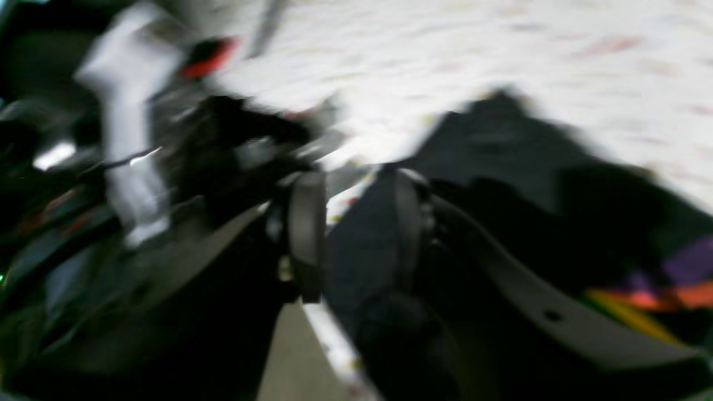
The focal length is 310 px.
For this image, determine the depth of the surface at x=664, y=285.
That's 15.5 centimeters.

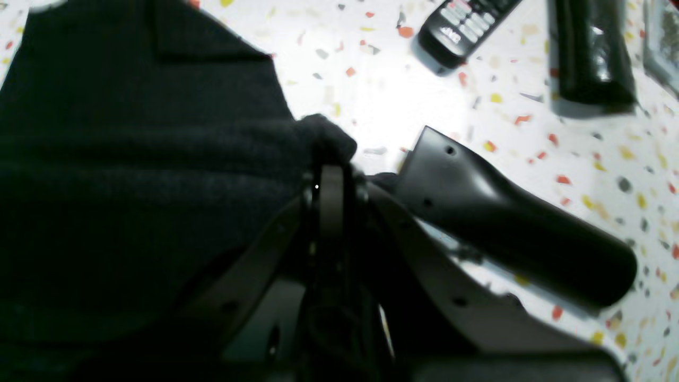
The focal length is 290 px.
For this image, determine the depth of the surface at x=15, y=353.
That's 14.9 centimeters.

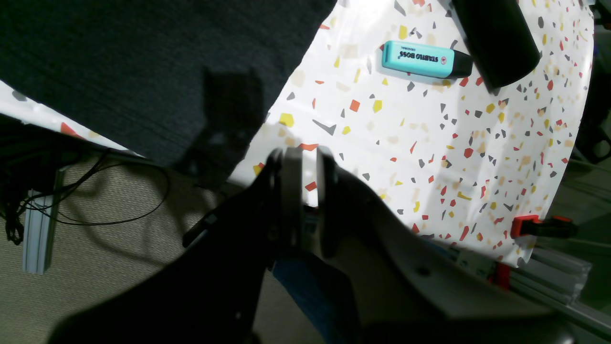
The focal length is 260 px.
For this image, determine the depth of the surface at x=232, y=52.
That's 18.5 centimeters.

